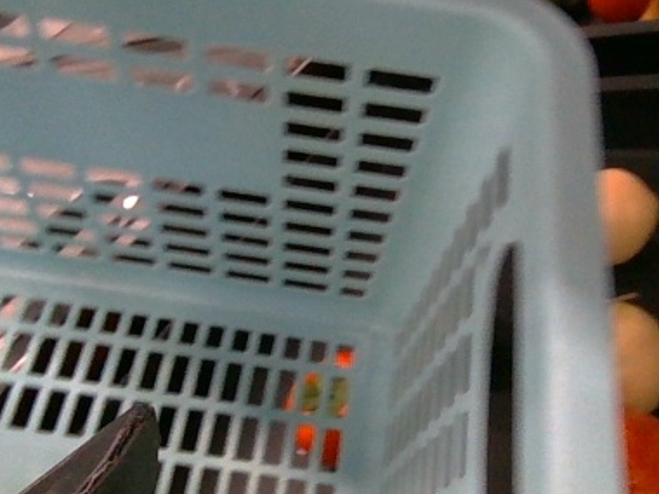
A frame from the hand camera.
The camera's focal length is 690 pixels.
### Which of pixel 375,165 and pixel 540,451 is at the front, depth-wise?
Pixel 540,451.

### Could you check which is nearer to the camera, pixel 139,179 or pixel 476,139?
Pixel 476,139.

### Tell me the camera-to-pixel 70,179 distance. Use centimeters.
Roughly 30.5 cm.

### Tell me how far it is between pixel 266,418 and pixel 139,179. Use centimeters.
Roughly 12.9 cm.

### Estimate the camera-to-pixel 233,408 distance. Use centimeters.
Roughly 33.4 cm.

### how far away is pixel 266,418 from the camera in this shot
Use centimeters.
Roughly 34.0 cm.

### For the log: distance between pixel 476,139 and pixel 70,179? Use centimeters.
Roughly 17.6 cm.

